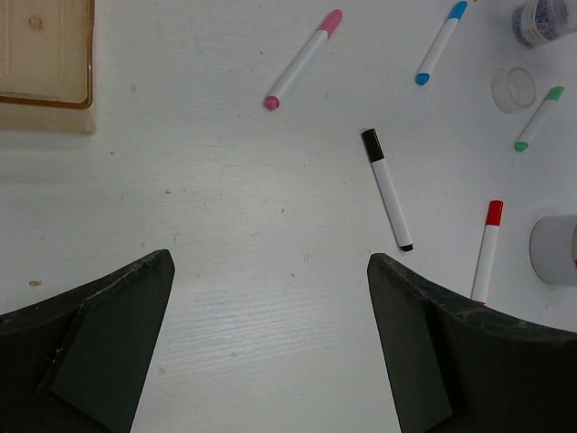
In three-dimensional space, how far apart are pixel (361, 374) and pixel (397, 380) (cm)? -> They're about 23.5 cm apart.
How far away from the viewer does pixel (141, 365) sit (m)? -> The camera is 0.120 m from pixel (141, 365).
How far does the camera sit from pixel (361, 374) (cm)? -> That's 32.6 cm.
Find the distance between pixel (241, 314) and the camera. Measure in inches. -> It's 11.3 in away.
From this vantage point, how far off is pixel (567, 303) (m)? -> Depth: 0.452 m.
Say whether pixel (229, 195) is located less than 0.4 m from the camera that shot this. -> yes
